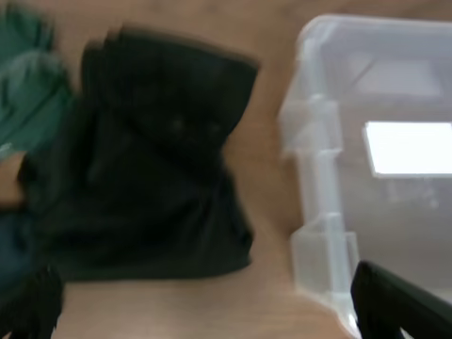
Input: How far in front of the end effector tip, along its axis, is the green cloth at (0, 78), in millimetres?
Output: approx. 269 millimetres
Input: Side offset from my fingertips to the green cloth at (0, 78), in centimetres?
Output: left by 21.8 centimetres
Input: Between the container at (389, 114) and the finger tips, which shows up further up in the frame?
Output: the container at (389, 114)
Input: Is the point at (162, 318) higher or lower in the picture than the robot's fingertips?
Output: lower
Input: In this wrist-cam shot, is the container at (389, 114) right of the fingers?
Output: yes
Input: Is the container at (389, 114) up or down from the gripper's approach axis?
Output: down
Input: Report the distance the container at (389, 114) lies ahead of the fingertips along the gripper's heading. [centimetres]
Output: approx. 32.6 centimetres
